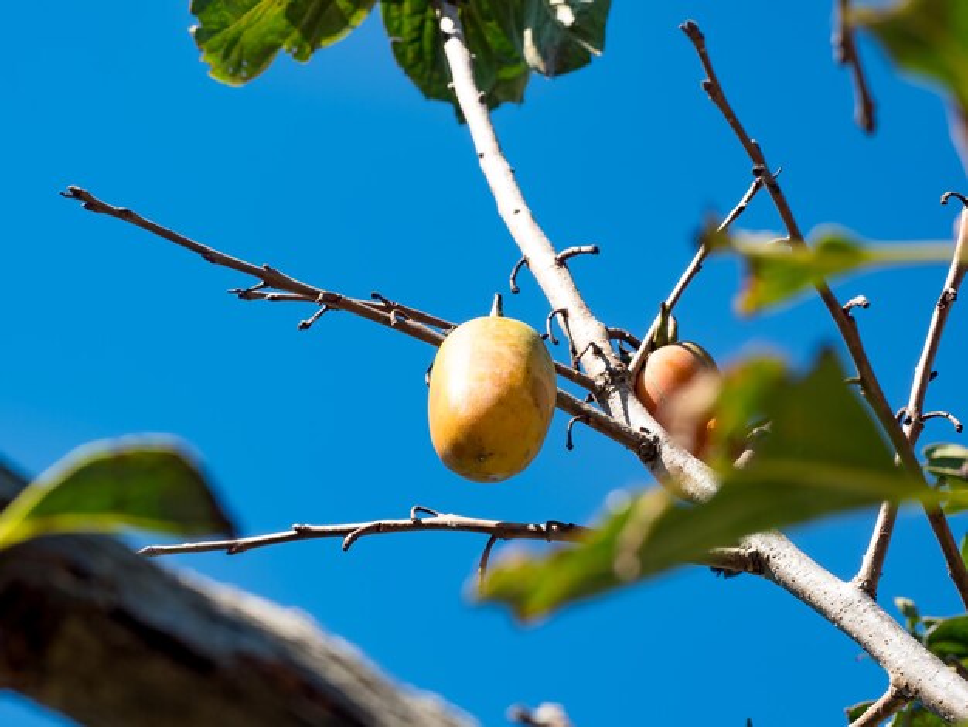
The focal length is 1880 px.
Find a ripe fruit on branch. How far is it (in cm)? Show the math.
Pixel: (490, 398)
Endpoints: (480, 481), (501, 317)
Apparent size = sqrt((501 - 480)^2 + (481 - 317)^2) = 165 px
Physical size ≈ 7.4 cm
Distance = focal length * physical size / apparent size = 1880 * 7.4 / 165 = 84.3 cm
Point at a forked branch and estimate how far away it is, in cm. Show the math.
Pixel: (370, 313)
Endpoints: (64, 192), (653, 443)
Apparent size = sqrt((653 - 64)^2 + (443 - 192)^2) = 640 px
Physical size ≈ 28.0 cm
Distance = focal length * physical size / apparent size = 1880 * 28.0 / 640 = 82.2 cm
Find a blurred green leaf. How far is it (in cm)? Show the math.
Pixel: (746, 501)
Endpoints: (486, 597), (869, 421)
Apparent size = sqrt((869 - 486)^2 + (597 - 421)^2) = 422 px
Physical size ≈ 9.6 cm
Distance = focal length * physical size / apparent size = 1880 * 9.6 / 422 = 42.8 cm
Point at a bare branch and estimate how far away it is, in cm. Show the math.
Pixel: (382, 529)
Endpoints: (138, 551), (586, 529)
Apparent size = sqrt((586 - 138)^2 + (551 - 529)^2) = 449 px
Physical size ≈ 17.7 cm
Distance = focal length * physical size / apparent size = 1880 * 17.7 / 449 = 74.1 cm
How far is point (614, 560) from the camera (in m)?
0.42
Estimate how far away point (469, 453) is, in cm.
84.8
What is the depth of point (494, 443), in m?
0.84
